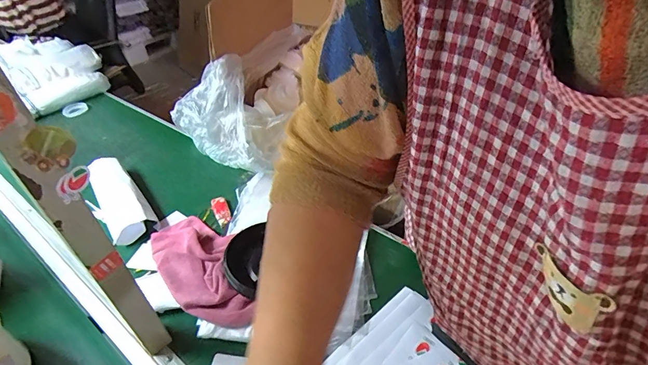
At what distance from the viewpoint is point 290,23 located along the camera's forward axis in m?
1.01

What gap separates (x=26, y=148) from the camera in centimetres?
28.7

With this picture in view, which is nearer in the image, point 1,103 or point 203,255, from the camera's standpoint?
point 1,103

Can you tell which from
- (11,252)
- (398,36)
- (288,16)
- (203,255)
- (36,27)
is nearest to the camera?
(398,36)

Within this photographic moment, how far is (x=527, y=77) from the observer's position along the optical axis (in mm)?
207

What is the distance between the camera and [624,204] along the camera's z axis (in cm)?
16.2

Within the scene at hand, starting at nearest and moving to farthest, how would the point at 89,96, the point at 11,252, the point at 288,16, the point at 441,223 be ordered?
the point at 441,223, the point at 11,252, the point at 288,16, the point at 89,96

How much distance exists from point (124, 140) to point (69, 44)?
548mm

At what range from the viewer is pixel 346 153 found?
1.033ft

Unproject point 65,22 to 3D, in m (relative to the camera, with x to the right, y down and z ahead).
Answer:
(-1.378, -0.855, 2.040)

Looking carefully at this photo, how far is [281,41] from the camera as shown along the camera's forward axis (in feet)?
3.22

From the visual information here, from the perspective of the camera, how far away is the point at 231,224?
64.2 cm

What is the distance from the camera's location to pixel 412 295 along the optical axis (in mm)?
525

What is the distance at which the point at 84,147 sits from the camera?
0.91 m

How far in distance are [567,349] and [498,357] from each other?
0.364 feet

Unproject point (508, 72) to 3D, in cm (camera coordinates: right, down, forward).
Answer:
(10.2, -6.1, 21.2)

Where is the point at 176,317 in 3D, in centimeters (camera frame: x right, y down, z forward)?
(-20.1, 18.4, 52.1)

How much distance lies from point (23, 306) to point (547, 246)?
699mm

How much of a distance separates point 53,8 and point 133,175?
1650 millimetres

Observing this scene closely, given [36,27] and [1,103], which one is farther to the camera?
[36,27]

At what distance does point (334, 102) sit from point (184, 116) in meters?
0.56

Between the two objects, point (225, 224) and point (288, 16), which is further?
point (288, 16)

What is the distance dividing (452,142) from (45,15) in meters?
2.23
